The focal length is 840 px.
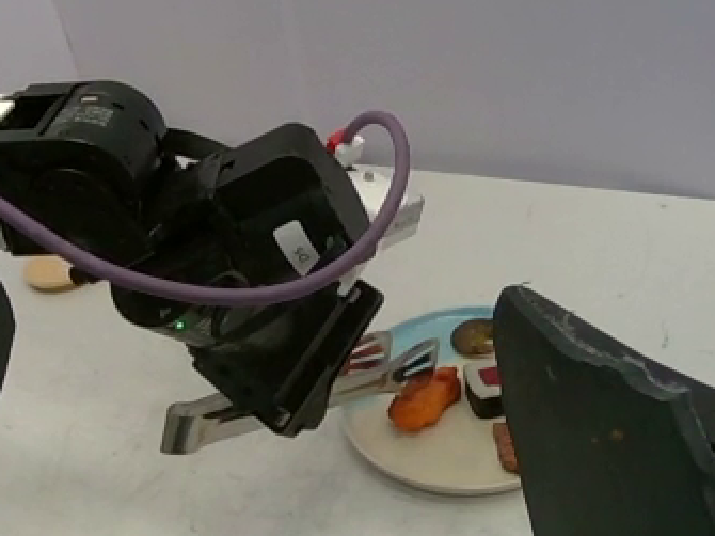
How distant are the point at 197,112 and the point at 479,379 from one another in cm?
67.1

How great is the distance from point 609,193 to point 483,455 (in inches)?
15.58

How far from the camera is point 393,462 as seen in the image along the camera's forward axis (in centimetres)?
65.0

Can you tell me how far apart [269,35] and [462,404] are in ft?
1.852

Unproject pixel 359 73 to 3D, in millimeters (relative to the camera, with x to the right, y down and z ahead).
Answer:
(2, -236, 1007)

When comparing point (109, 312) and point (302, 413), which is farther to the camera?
point (109, 312)

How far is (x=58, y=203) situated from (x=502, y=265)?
1.861 feet

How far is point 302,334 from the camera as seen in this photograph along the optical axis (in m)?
0.461

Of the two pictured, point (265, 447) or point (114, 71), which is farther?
point (114, 71)

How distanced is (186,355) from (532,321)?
70.6 cm

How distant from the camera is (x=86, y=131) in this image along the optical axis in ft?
1.110

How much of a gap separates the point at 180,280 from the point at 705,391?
30.2cm

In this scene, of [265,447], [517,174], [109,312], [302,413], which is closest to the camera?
[302,413]

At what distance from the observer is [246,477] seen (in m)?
0.670

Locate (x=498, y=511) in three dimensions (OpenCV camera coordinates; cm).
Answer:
(9.7, 16.9, 60.8)

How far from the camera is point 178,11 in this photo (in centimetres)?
107.7

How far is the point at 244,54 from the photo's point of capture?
107.2cm

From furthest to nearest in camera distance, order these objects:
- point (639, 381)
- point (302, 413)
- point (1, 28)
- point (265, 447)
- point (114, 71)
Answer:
1. point (114, 71)
2. point (1, 28)
3. point (265, 447)
4. point (302, 413)
5. point (639, 381)

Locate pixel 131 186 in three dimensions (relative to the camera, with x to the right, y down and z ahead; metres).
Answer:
(-0.095, -0.034, 0.342)

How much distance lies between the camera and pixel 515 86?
92.0cm

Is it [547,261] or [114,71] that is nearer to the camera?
[547,261]

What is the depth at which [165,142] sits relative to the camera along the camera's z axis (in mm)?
389

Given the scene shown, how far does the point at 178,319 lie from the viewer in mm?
384
